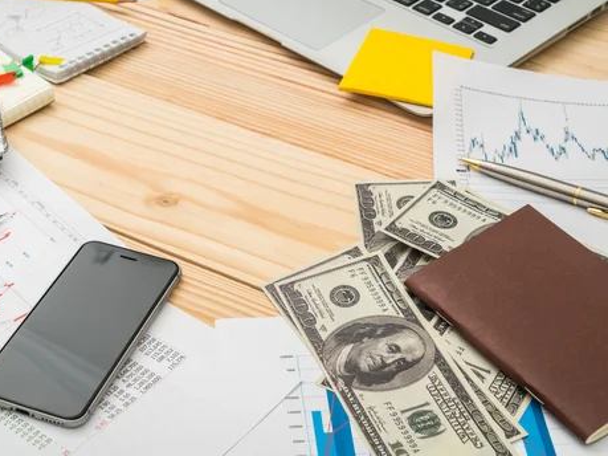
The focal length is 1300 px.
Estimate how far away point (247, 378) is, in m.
0.80
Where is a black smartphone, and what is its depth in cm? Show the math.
Location: (78, 334)
Edges: (12, 408), (150, 257)
Apparent size = √((150 - 12)² + (408 - 257)²) = 205 px
Physical size ≈ 12.8 cm
Depth = focal length · physical size / apparent size = 1300 · 12.8 / 205 = 81.2 cm
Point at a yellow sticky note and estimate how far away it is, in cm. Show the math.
Location: (396, 66)
Edges: (343, 77), (472, 56)
Apparent size = √((472 - 343)² + (77 - 56)²) = 131 px
Physical size ≈ 10.0 cm
Depth = focal length · physical size / apparent size = 1300 · 10.0 / 131 = 99.2 cm
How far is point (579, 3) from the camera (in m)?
1.04
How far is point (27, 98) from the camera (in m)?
0.97
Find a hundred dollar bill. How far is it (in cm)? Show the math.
Location: (443, 220)
Edges: (384, 231), (504, 212)
Apparent size = √((504 - 384)² + (231 - 212)²) = 121 px
Physical size ≈ 8.1 cm
Depth = focal length · physical size / apparent size = 1300 · 8.1 / 121 = 87.0 cm
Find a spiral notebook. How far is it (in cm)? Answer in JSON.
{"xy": [41, 24], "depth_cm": 105.3}
